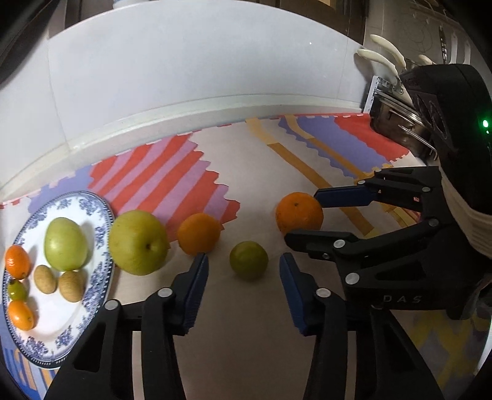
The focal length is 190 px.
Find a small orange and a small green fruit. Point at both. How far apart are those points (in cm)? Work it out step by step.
Small orange: at (199, 234), depth ≈ 13.6 cm
Small green fruit: at (248, 258), depth ≈ 12.5 cm
Gap across the image ≈ 3.9 cm
Depth gap = 13.6 − 12.5 = 1.1 cm
Total distance = √(gap across the image² + depth gap²) = √(3.9² + 1.1²) = 4.1 cm
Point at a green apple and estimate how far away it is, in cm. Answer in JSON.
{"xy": [139, 245], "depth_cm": 11.0}
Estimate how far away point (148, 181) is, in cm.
20.9
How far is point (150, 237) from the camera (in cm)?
11.7
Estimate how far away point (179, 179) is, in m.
0.213
